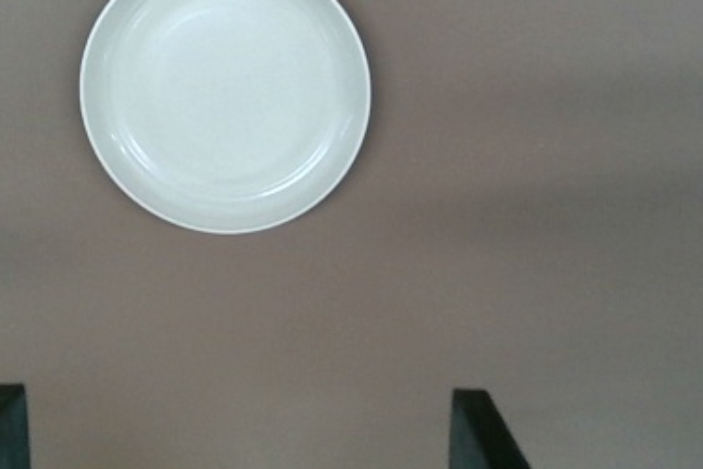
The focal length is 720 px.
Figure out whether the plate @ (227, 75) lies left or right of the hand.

Left, no doubt.

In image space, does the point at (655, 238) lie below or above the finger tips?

In the photo, the point at (655, 238) is above the finger tips.

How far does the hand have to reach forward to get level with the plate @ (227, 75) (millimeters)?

Something like 353 millimeters.

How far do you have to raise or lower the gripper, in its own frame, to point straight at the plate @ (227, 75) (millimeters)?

The gripper should go 66 millimeters up.

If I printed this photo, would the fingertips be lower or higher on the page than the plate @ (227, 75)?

In the photo, the fingertips appear lower than the plate @ (227, 75).

